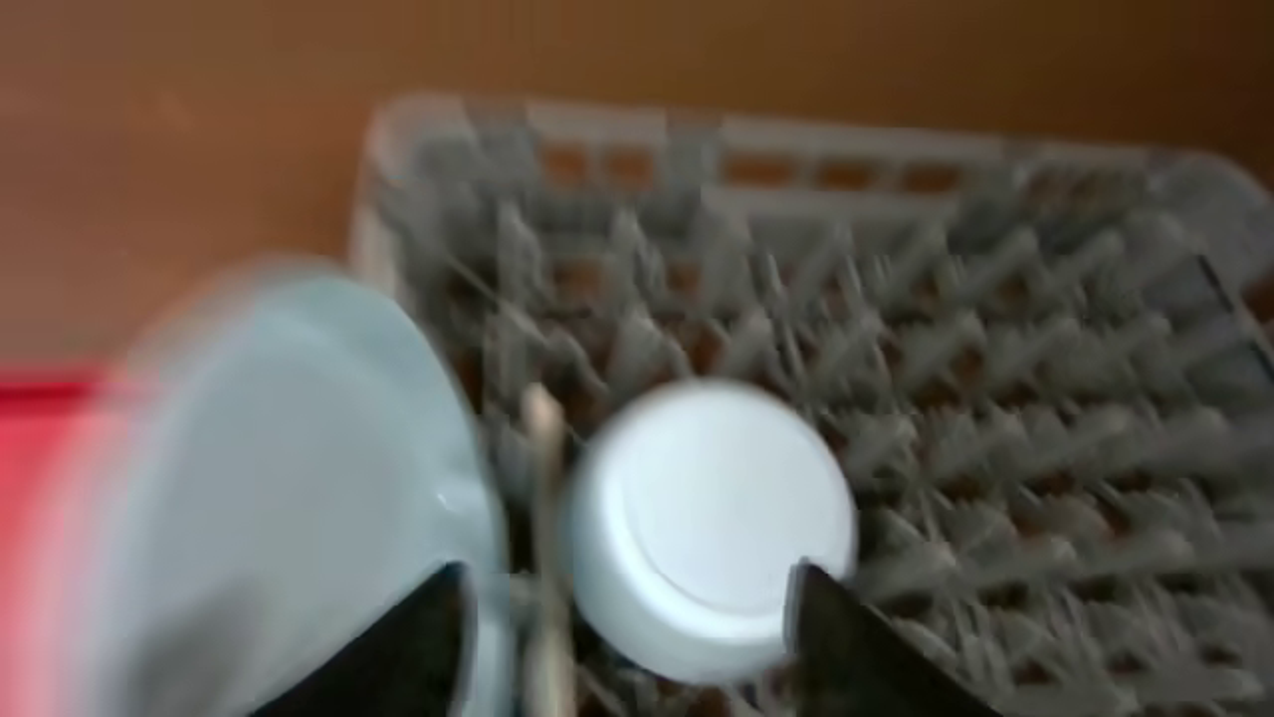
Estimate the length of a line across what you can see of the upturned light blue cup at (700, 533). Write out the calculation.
Real size ≈ 11.4 cm
Edges: (613, 649), (793, 411)
Size in the image = sqrt((793 - 613)^2 + (649 - 411)^2) = 298 px
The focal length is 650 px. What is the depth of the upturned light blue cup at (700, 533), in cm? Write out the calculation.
Distance = focal length * real size / size in the image = 650 * 11.4 / 298 = 24.9 cm
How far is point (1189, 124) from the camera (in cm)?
43.7
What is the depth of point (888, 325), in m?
0.38
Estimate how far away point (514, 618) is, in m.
0.27
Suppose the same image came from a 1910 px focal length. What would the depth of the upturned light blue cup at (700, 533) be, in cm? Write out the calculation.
Distance = focal length * real size / size in the image = 1910 * 11.4 / 298 = 73.1 cm
